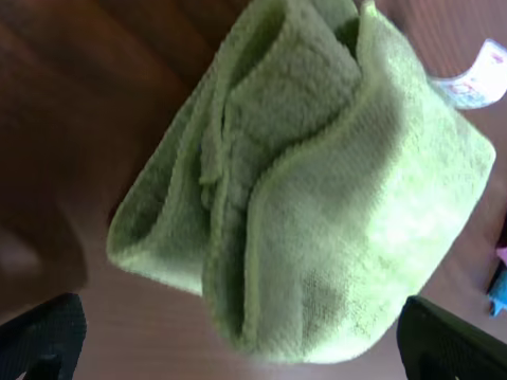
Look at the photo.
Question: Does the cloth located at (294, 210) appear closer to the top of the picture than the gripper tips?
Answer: yep

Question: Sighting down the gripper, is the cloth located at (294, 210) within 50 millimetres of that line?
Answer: yep

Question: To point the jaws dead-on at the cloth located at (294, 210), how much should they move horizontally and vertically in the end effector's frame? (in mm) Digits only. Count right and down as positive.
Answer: (18, -20)

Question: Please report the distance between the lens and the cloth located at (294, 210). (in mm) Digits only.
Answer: 105

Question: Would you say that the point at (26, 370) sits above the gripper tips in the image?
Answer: nope

